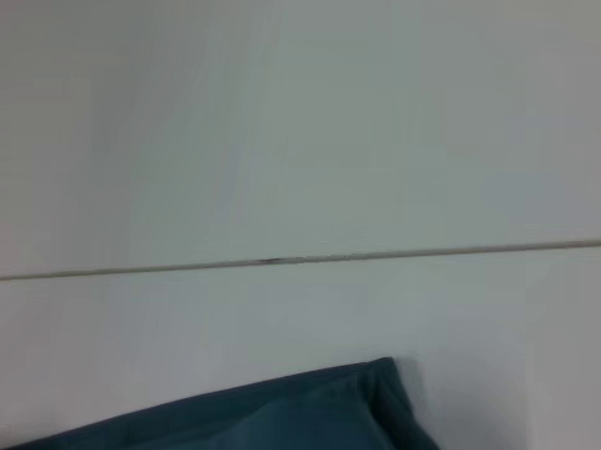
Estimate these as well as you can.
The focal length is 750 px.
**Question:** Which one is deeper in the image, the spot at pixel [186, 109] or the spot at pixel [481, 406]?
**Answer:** the spot at pixel [186, 109]

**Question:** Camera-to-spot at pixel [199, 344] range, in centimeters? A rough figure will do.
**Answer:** approximately 42 centimetres

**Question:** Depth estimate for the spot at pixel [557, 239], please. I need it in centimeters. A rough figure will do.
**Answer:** approximately 38 centimetres

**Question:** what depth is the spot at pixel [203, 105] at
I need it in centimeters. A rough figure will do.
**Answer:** approximately 52 centimetres

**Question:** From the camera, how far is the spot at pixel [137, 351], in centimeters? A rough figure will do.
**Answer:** approximately 43 centimetres

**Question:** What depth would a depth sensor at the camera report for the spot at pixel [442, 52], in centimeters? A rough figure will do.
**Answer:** approximately 47 centimetres

